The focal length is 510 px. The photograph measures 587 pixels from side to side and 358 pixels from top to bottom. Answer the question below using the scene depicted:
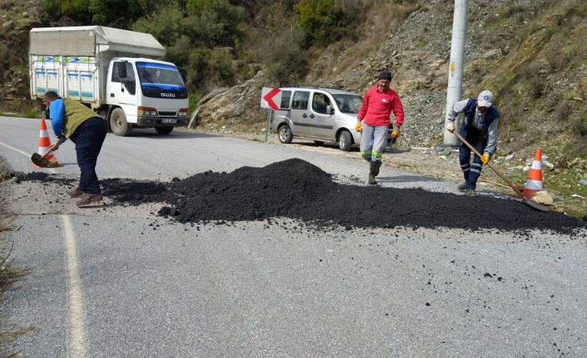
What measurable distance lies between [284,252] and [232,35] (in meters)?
28.2

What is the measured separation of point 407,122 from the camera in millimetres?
17797

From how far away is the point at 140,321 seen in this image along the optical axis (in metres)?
3.87

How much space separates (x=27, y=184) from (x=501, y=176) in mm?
7456

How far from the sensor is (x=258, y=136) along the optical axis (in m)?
19.5

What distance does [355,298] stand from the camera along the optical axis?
4441 millimetres

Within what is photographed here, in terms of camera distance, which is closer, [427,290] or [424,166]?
[427,290]

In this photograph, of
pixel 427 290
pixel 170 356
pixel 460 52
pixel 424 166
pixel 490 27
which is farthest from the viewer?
pixel 490 27

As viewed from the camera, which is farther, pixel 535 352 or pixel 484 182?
pixel 484 182

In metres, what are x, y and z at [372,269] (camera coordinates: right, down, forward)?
(0.79, 0.91, 5.18)

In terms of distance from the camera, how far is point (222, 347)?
11.6ft

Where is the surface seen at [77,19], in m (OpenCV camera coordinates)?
(-14.09, -10.43, 33.53)

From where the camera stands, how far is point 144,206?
738cm

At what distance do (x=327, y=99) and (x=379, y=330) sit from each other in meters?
12.5

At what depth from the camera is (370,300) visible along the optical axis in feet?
14.5

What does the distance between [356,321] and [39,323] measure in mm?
2361

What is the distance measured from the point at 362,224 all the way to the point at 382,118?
10.9 feet

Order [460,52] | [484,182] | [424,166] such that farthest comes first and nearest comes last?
[460,52] > [424,166] > [484,182]

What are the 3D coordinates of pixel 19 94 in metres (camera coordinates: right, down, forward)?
(-16.18, -5.01, 30.31)

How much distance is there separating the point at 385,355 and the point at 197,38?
29.8m

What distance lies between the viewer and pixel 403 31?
23.0 m

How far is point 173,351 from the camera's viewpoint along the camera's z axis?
3477 millimetres

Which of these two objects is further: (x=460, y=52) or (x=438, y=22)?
(x=438, y=22)
